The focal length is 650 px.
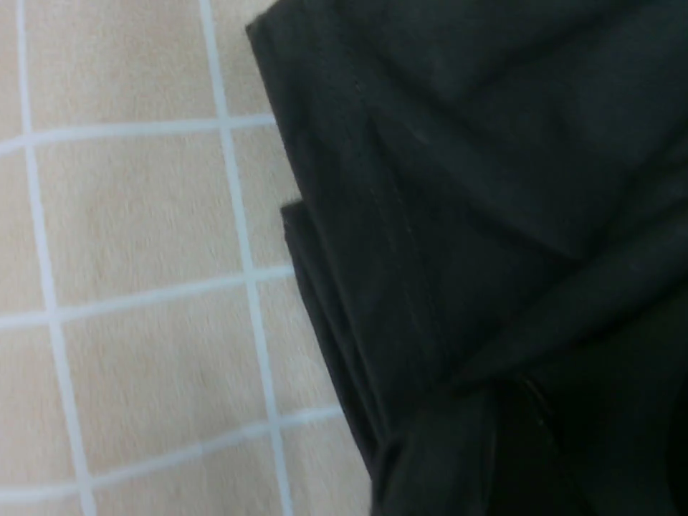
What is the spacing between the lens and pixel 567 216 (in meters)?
0.158

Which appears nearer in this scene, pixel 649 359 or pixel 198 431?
pixel 649 359

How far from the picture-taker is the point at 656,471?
0.139m

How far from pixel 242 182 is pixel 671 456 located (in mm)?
114

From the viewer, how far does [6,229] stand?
0.160 m

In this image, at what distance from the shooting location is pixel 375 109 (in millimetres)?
154

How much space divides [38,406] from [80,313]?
2.5 cm

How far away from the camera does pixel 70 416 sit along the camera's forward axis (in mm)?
164

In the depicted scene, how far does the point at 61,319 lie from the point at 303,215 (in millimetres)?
65

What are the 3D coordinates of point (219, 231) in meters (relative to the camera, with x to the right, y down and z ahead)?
(-0.032, -0.007, 0.166)

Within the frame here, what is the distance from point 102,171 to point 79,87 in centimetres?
2.1

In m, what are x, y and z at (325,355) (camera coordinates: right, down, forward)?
(-0.005, 0.025, 0.166)

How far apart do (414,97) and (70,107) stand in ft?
0.274

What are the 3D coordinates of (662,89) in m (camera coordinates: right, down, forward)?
(0.079, -0.042, 0.160)

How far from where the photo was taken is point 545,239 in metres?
0.157

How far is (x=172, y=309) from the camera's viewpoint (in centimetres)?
16.6

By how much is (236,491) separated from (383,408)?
0.160 feet

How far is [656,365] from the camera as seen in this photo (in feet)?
0.468

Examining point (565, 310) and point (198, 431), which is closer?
point (565, 310)

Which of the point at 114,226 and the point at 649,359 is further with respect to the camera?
the point at 114,226

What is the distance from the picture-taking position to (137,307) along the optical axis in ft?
0.540
